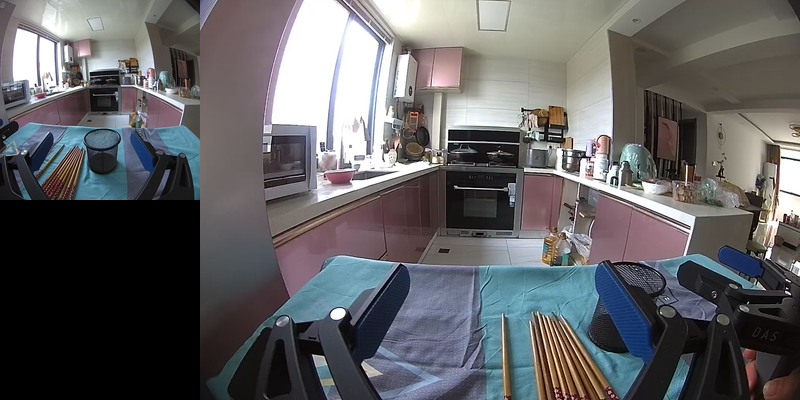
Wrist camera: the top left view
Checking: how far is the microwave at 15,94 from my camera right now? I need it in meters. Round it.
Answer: 0.72 m.
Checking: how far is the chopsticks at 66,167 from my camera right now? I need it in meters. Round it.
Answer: 0.22 m.
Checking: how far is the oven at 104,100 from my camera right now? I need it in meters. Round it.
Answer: 2.48 m.
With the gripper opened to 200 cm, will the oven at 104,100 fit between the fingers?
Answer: yes
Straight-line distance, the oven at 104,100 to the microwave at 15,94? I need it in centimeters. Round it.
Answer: Somewhere around 208 cm.
